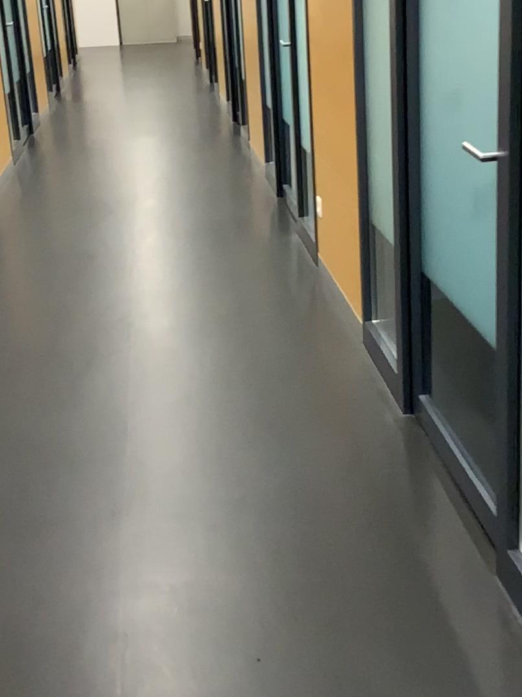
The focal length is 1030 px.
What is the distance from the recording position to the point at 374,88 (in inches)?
122

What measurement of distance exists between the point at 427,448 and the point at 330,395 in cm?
48

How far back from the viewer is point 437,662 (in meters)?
2.23

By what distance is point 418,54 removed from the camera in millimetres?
3020

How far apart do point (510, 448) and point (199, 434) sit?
0.97 m

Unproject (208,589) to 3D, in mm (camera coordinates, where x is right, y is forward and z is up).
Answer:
(-121, 2533, -568)

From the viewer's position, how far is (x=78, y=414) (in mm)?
3482

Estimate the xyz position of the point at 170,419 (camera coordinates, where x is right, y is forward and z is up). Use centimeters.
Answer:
(-29, 341, -23)

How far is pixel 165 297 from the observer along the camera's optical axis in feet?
14.9

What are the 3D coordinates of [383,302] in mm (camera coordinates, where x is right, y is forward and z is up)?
(412, 3437, 152)

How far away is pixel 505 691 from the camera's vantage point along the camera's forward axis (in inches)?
84.0

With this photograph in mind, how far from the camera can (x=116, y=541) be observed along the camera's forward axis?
275 cm

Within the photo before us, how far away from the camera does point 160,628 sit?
2402 millimetres

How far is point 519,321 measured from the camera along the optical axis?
221cm
